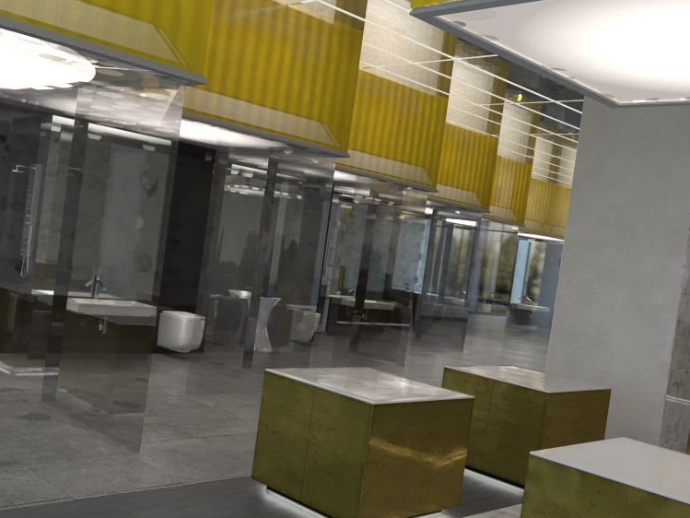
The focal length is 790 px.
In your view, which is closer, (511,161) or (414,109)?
(414,109)

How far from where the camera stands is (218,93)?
1081 centimetres

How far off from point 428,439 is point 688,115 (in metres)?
6.50

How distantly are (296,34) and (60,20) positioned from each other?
18.6 ft

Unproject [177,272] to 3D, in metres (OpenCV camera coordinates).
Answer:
(-3.13, 0.25, 14.40)

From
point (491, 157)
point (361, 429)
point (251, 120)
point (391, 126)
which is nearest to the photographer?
point (361, 429)

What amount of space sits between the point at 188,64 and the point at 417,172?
995 cm

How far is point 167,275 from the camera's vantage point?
1423 centimetres

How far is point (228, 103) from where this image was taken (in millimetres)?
10978

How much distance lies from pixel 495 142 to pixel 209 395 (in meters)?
13.6

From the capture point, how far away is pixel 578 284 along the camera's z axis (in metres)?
12.1

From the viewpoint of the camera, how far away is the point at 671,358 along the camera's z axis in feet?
36.9

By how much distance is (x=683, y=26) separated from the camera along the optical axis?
5.81 meters

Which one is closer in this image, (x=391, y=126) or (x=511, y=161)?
(x=391, y=126)

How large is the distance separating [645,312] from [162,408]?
6576mm

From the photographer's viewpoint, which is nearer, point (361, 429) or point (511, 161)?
point (361, 429)

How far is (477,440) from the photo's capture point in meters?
9.38

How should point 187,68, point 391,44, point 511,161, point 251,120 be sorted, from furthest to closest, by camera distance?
1. point 511,161
2. point 391,44
3. point 251,120
4. point 187,68

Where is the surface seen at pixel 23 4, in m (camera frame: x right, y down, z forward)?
(-2.71, -2.18, 6.31)

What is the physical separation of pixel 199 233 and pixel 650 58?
9.57 m

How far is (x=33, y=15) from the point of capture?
6391 millimetres

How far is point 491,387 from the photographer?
9326 millimetres

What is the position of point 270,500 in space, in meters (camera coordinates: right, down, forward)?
(-0.70, 2.21, 7.20)
